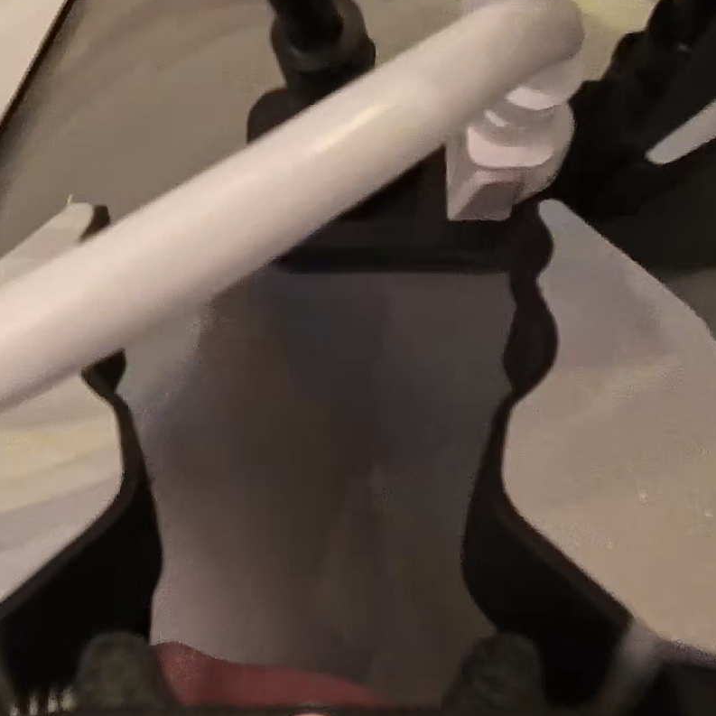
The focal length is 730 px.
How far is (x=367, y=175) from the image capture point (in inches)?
2.23

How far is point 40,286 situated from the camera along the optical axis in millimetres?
56

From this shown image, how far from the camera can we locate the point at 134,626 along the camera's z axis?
15.9 cm

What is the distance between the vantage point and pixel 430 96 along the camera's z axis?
0.058 meters

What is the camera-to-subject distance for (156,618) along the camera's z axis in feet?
0.539

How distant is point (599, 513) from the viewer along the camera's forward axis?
0.245 ft

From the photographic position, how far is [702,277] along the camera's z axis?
0.182m

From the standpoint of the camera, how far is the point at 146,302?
2.13 inches
